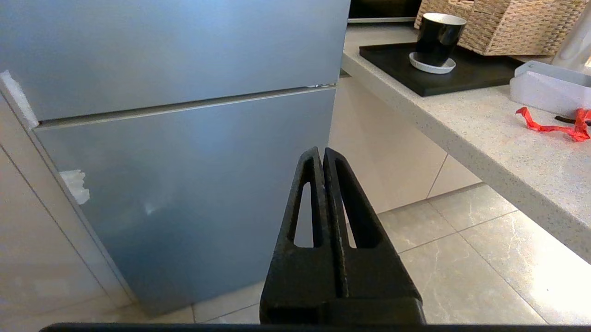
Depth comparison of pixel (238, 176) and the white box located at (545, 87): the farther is pixel (238, 176).
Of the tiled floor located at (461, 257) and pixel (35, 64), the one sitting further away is the tiled floor located at (461, 257).
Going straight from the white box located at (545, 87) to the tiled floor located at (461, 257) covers 35.7 inches.
